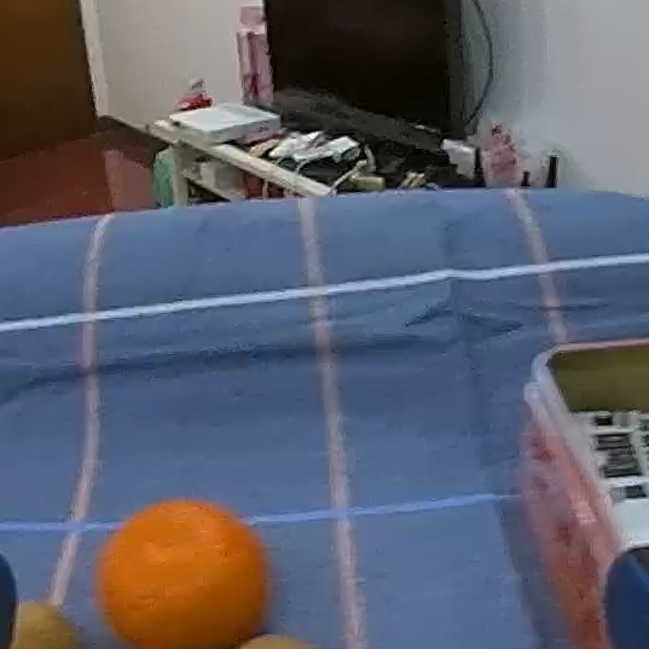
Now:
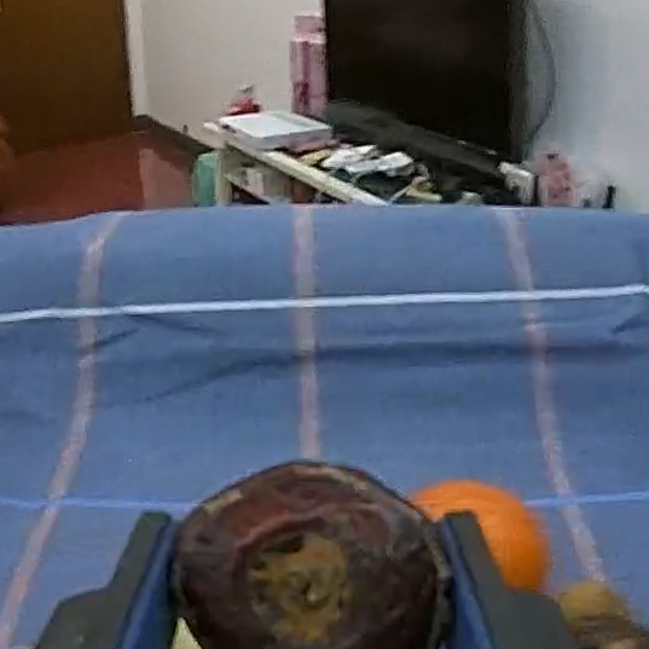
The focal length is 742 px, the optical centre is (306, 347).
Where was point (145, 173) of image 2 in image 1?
[112, 173]
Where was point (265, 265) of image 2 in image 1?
[57, 281]
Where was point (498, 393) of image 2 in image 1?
[284, 397]
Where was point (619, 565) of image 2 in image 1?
[378, 588]
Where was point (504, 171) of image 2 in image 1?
[447, 148]
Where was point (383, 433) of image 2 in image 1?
[160, 446]
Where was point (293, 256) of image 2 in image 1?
[83, 271]
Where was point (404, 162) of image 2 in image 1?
[349, 146]
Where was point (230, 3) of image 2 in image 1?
out of view
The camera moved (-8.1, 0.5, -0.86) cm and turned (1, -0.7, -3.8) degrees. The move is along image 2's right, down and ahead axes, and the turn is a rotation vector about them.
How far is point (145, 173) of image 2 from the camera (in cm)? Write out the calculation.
Match in image 1: (112, 173)
Lens distortion: too large to triangulate
Depth ≈ 357.9 cm
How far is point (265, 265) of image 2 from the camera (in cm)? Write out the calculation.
Match in image 1: (57, 281)
Lens distortion: too large to triangulate
Depth ≈ 30.4 cm
